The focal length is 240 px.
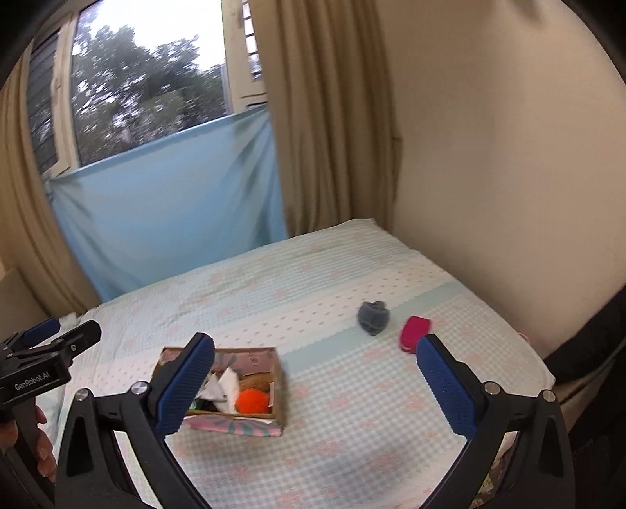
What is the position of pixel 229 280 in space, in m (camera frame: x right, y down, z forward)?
(-0.310, 0.059, 0.842)

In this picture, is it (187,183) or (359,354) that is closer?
(359,354)

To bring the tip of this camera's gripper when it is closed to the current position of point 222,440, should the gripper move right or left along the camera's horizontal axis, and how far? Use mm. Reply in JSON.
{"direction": "left", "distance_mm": 204}

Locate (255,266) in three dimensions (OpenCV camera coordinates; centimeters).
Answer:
(-22.2, 0.8, 90.1)

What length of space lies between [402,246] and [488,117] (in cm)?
60.2

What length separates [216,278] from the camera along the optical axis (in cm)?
85.3

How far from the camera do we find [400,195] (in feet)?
3.59

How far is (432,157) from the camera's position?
810 millimetres

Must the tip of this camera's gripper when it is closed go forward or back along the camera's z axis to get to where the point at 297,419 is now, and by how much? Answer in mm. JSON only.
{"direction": "forward", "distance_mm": 311}

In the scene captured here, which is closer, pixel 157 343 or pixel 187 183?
pixel 157 343

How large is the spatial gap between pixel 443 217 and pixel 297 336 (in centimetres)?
73.7

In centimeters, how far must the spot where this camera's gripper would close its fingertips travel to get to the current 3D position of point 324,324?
53.7

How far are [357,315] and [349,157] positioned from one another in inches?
28.84

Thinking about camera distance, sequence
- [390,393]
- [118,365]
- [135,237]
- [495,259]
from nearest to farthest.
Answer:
[390,393] → [118,365] → [495,259] → [135,237]

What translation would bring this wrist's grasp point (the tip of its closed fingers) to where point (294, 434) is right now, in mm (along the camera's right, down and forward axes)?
(-41, 319, 281)

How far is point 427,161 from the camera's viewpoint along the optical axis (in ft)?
2.78

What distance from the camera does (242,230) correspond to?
1177 mm

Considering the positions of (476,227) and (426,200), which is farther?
(426,200)

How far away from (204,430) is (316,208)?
3.105 ft

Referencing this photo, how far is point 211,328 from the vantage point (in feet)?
2.22

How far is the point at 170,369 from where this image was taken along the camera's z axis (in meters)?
0.08

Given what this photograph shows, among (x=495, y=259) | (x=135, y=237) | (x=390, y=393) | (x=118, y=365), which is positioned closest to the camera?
(x=390, y=393)

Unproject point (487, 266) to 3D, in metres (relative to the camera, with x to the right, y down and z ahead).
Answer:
(0.644, 0.007, 0.727)

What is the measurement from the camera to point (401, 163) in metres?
1.00

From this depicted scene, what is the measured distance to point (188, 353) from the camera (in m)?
0.09

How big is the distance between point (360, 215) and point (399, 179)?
10.86 inches

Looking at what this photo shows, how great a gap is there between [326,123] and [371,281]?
2.156ft
